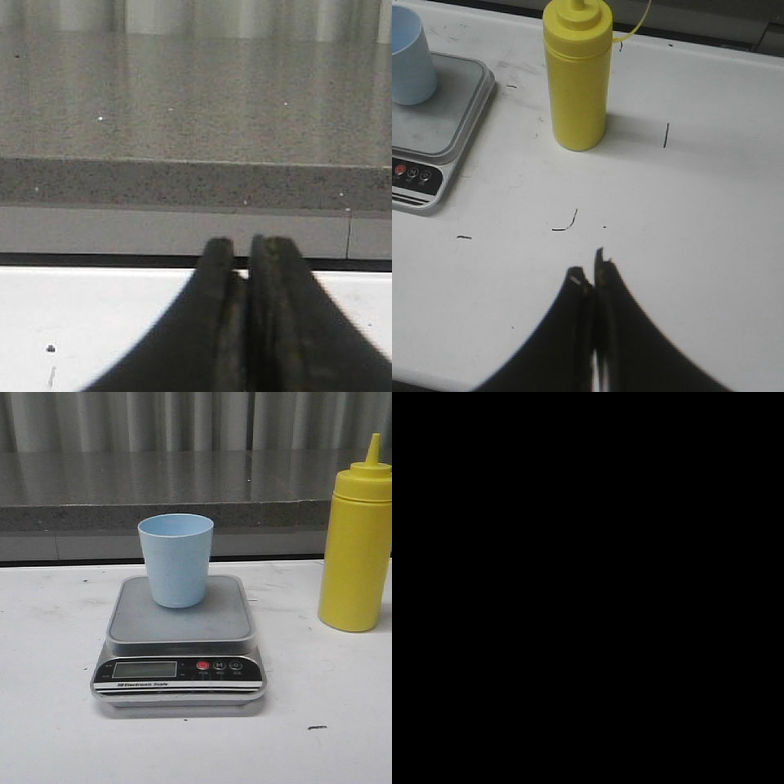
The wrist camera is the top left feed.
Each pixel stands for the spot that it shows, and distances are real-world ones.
**Question:** what is distance between point [299, 23] and point [128, 2]
**Answer:** roughly 294 mm

**Question:** Where along the depth axis is point [219, 17], counting from the camera?
**Answer:** roughly 1110 mm

**Question:** Depth estimate for point [203, 361], please.
**Answer:** roughly 77 mm

**Question:** From this vantage point, how far off is point [203, 17]?
**Answer:** roughly 1114 mm

